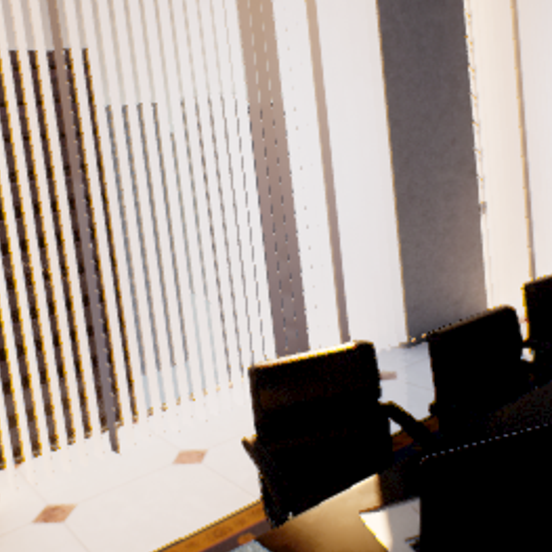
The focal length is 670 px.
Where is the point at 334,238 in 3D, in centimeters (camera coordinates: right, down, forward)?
(45, -32, 526)

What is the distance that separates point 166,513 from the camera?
10.6ft

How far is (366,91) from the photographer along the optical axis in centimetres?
483

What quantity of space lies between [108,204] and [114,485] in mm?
61870

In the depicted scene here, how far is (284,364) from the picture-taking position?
7.91 ft

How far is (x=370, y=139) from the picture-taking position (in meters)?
4.90

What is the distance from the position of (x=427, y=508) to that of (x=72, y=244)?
207ft

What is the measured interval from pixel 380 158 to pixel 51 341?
6056cm

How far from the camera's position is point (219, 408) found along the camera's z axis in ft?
14.3

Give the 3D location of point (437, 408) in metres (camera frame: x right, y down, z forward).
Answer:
(0.58, 0.47, 2.52)

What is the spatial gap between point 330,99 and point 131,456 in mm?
2874

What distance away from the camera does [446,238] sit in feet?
17.2

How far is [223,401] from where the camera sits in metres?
4.46

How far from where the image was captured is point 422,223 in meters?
5.07

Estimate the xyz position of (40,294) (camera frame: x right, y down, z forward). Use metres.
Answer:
(-21.16, 1.39, 60.15)

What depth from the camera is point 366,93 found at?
483 cm
